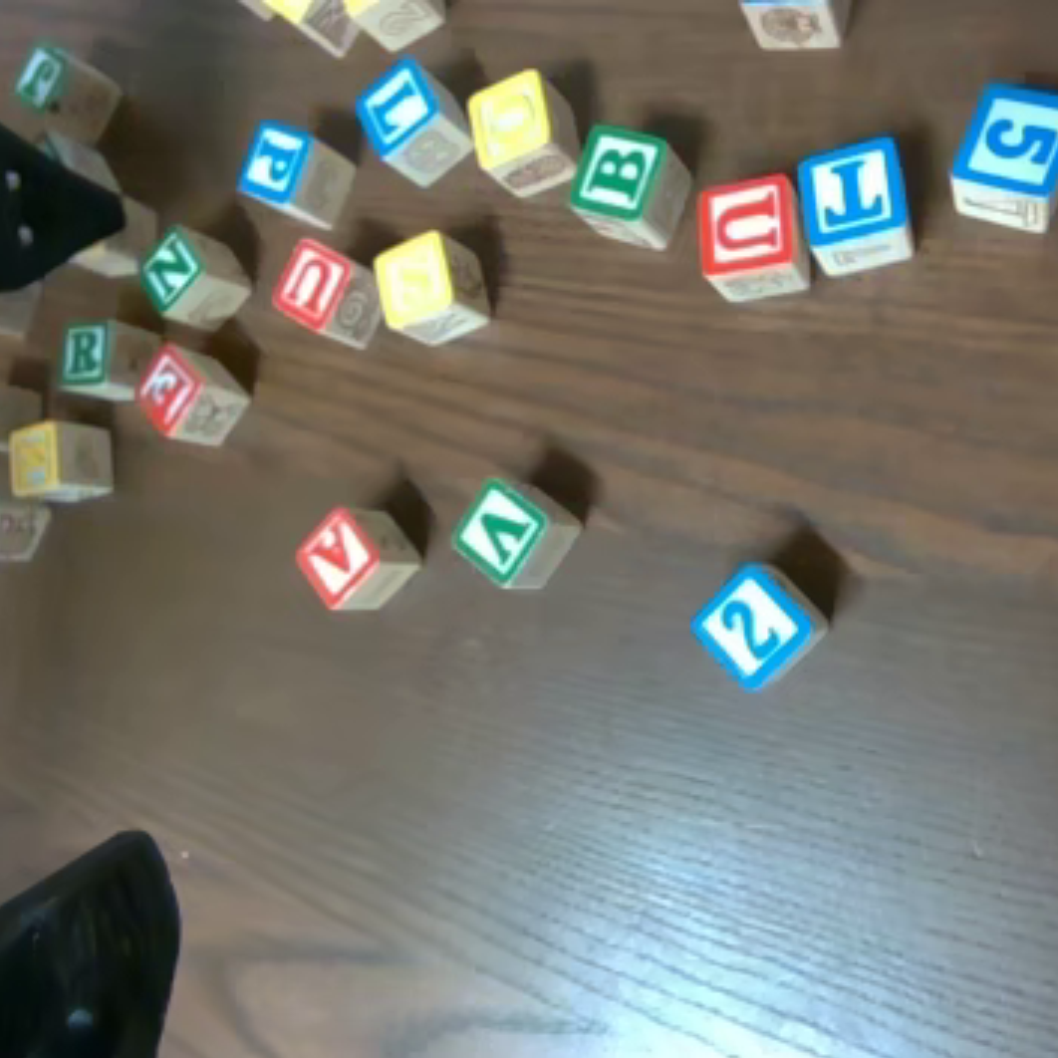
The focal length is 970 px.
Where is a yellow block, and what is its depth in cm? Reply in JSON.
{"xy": [509, 106], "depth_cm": 35.1}
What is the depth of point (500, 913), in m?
0.367
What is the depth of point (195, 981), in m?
0.422
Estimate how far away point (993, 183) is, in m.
0.285
